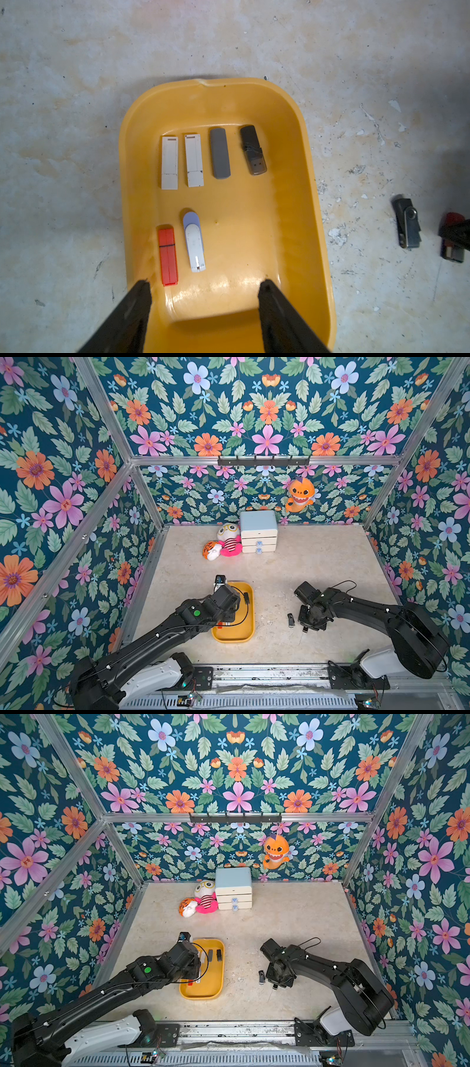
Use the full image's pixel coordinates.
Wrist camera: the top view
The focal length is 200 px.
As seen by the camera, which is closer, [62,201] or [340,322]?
[62,201]

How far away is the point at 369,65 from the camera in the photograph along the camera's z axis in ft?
0.964

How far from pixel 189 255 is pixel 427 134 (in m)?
0.339

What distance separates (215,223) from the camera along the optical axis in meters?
0.224

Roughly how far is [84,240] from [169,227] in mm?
92

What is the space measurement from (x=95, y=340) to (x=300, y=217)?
0.180 m

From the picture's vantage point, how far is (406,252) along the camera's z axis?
10.64 inches

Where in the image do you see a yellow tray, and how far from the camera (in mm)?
(313, 183), 185 mm

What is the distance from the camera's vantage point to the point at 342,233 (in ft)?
0.841

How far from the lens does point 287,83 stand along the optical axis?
0.266 meters

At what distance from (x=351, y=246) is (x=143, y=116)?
0.270m

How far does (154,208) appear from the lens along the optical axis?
0.209 metres

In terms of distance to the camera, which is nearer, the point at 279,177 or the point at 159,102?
the point at 159,102

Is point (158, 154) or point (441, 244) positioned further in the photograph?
point (441, 244)

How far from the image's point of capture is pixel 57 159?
0.196 m

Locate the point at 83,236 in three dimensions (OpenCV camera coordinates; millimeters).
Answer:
(-165, 62, 194)

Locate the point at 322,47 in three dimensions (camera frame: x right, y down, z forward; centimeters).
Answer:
(11.4, -16.1, 28.2)

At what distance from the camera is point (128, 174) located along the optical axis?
156 millimetres
